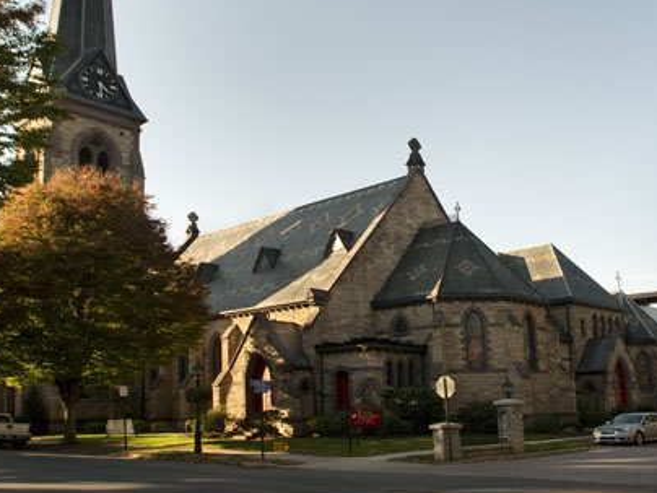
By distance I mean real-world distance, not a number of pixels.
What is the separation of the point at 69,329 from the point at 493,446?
18.6m

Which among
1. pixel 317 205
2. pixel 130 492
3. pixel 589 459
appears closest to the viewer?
pixel 130 492

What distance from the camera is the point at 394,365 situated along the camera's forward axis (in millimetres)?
40569

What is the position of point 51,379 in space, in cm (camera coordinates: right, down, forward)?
(-1195, 563, 4155)

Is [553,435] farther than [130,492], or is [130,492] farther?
[553,435]

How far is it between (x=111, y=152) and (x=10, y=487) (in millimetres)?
36447

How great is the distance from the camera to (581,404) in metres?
44.3

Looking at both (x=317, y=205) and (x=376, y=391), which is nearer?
(x=376, y=391)

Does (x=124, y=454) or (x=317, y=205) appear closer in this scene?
(x=124, y=454)

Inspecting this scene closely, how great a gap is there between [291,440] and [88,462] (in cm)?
997

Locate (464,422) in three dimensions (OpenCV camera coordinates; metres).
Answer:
(6.07, 7.48, 37.41)

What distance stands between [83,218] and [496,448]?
2018 centimetres

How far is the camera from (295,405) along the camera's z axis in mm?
40019

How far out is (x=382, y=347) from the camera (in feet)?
132

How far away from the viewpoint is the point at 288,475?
78.1ft

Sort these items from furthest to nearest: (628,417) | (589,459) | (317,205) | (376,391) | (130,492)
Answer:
(317,205) > (376,391) > (628,417) > (589,459) > (130,492)

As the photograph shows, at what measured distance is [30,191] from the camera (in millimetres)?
39887

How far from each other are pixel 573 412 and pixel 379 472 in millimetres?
21044

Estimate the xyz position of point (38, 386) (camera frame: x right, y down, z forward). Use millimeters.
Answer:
(-15286, 7215, 50908)

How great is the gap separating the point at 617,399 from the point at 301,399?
1701 cm

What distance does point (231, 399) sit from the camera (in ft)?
140

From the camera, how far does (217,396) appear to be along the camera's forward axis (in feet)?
145

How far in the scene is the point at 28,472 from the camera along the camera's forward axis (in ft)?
82.3
